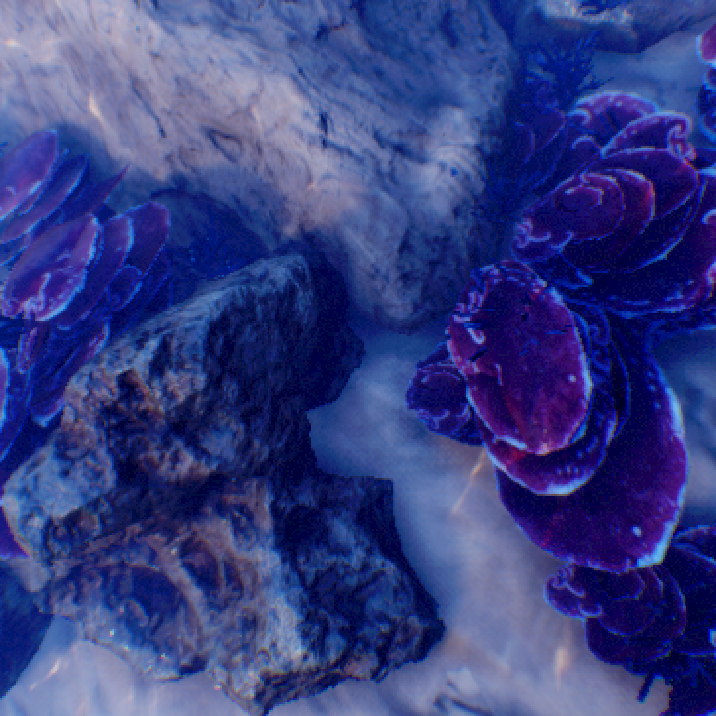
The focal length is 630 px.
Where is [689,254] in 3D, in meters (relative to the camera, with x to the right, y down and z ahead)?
(1.79, -0.58, 3.52)

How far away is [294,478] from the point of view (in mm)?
4044

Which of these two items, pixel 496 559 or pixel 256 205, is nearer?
pixel 496 559

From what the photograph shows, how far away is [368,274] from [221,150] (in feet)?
5.01

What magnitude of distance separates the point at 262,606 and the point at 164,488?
0.91 metres

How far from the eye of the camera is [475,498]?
415cm

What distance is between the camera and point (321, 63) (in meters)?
4.46

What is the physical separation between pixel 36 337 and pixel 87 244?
0.77 meters

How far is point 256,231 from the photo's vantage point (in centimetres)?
506

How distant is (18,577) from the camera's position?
516 cm

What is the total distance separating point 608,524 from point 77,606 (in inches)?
164

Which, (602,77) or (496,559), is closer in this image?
(496,559)

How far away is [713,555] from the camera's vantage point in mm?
3596

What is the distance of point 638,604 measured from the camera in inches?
141

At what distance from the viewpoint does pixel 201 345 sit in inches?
140

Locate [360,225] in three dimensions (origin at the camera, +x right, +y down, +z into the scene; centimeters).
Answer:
(1, -95, 437)

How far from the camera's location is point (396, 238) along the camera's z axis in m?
4.39

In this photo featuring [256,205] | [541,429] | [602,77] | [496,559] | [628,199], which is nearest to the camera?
[541,429]

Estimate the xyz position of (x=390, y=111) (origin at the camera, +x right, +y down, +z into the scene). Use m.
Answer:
(0.23, -1.85, 4.56)

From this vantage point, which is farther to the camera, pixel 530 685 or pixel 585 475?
pixel 530 685

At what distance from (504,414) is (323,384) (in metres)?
1.66

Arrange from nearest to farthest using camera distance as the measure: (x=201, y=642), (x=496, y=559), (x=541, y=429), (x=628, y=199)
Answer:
(x=541, y=429), (x=628, y=199), (x=496, y=559), (x=201, y=642)

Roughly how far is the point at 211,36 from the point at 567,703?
4806 mm
